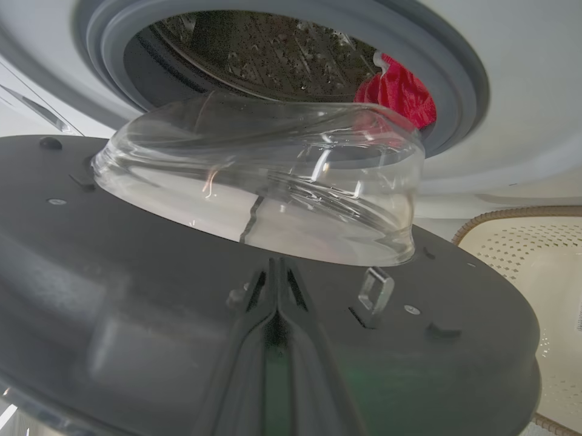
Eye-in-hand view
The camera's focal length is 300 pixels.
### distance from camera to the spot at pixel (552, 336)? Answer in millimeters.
It's 434 mm away.

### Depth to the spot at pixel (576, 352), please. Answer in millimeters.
About 404 mm.

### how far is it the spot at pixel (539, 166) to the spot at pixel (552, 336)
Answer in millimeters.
About 309 mm apart.

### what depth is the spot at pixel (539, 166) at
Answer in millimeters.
Approximately 284 mm.

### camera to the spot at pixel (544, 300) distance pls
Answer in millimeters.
Somewhere near 459 mm.

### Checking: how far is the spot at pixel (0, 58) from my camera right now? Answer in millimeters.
256 mm.

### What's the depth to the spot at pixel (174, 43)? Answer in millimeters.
It's roughly 352 mm from the lens.

